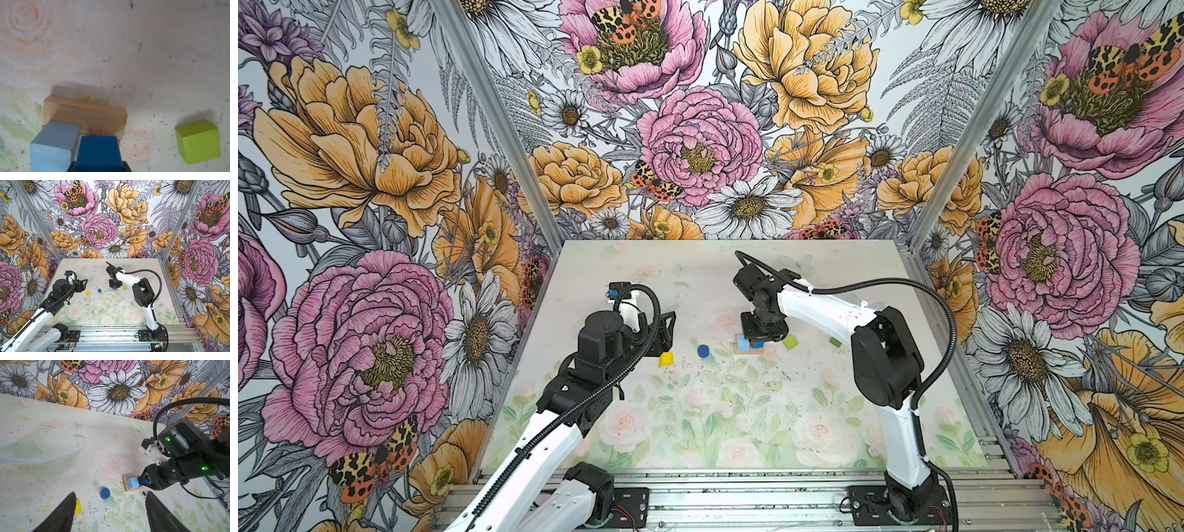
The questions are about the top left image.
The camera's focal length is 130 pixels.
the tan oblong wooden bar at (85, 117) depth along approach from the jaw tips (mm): 33
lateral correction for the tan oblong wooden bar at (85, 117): left
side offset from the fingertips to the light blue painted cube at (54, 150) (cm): left 3
